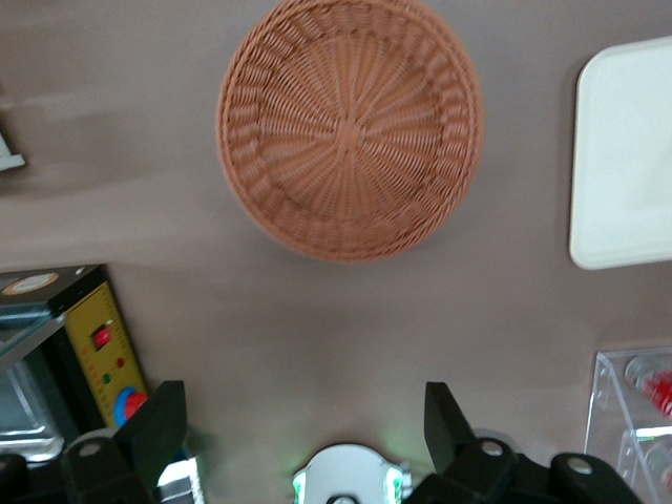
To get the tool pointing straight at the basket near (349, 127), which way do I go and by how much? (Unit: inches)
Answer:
That's 1.0 inches right and 5.9 inches up.
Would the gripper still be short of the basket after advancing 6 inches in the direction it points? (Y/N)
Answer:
Y
